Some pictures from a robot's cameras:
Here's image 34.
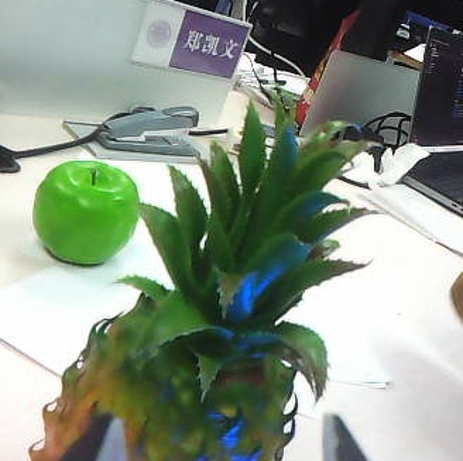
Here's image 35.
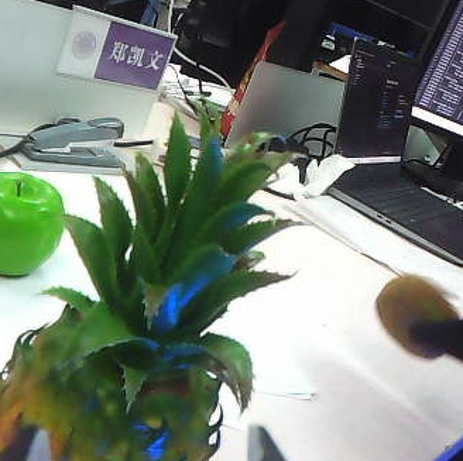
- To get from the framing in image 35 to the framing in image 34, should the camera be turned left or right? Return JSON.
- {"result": "left"}
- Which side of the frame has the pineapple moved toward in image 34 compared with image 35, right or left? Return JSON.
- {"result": "right"}
